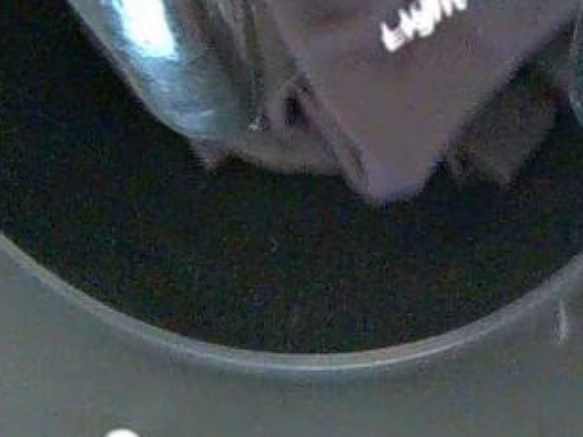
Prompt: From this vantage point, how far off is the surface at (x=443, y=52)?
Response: 10.3 inches

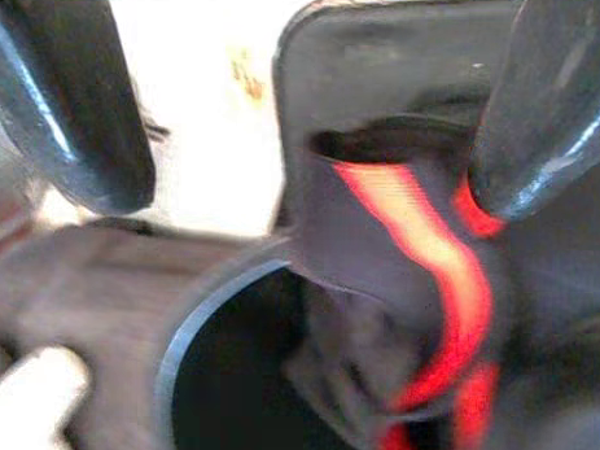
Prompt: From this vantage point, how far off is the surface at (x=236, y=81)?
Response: 33.8 inches

